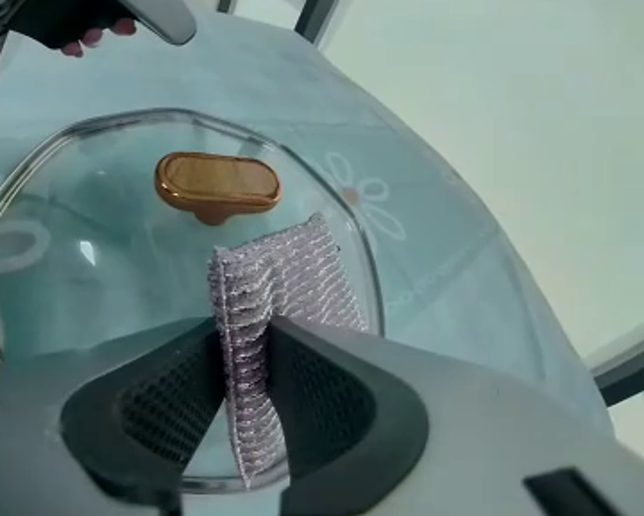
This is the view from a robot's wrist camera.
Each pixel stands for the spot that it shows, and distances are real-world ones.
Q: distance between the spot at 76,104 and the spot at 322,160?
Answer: 29.6 centimetres
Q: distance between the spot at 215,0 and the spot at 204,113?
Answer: 192.8 centimetres
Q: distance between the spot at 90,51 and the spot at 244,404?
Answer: 44.6 centimetres
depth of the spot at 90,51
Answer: 20.4 centimetres
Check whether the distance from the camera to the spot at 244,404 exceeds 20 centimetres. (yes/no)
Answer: No
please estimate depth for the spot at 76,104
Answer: 16.5 centimetres
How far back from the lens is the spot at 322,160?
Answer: 32.7 centimetres
